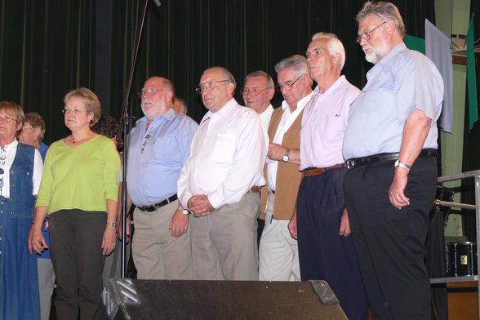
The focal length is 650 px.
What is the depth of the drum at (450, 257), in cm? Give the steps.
Opposite edges: (449, 242), (451, 277)
True size ≈ 27.3 cm
Size in the image = sqrt((451 - 449)^2 + (277 - 242)^2) = 35 px
Depth = focal length * true size / size in the image = 650 * 27.3 / 35 = 507.0 cm
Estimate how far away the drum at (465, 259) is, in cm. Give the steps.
Opposite edges: (466, 241), (467, 276)
True size ≈ 26.9 cm
Size in the image = sqrt((467 - 466)^2 + (276 - 241)^2) = 35 px
Depth = focal length * true size / size in the image = 650 * 26.9 / 35 = 499.6 cm
